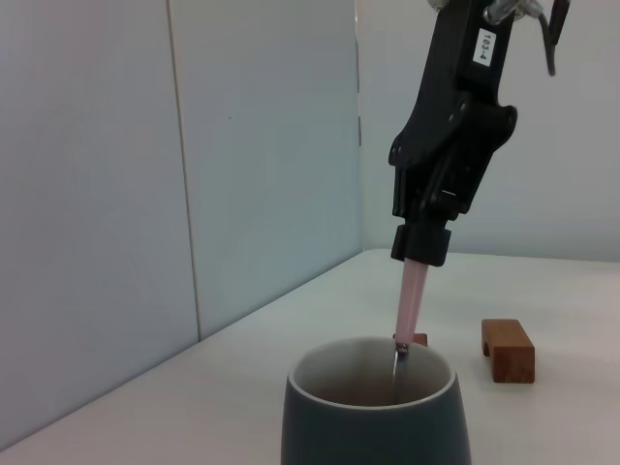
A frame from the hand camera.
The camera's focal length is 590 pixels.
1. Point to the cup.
(372, 431)
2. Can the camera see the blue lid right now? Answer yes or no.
no
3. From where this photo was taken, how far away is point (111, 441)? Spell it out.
sixteen inches
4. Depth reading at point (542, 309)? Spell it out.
twenty-four inches
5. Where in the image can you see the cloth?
not visible
